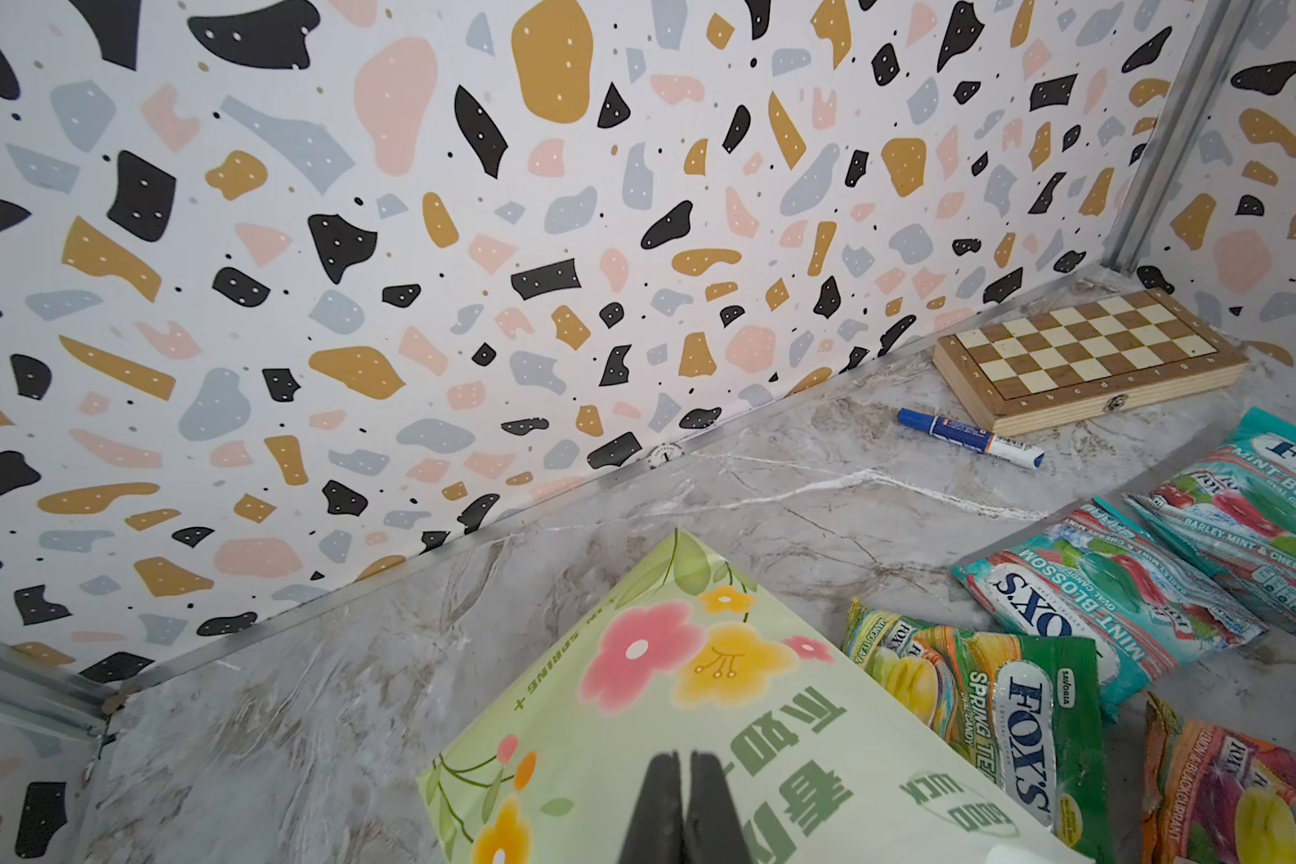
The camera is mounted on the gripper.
[request] Would the centre of the photo get closer to the wooden chessboard near [1081, 361] if the wooden chessboard near [1081, 361] were nudged slightly leftward?
[reply] yes
[request] Would taping a card over the right half of the image leave the wooden chessboard near [1081, 361] mostly uncovered?
[reply] no
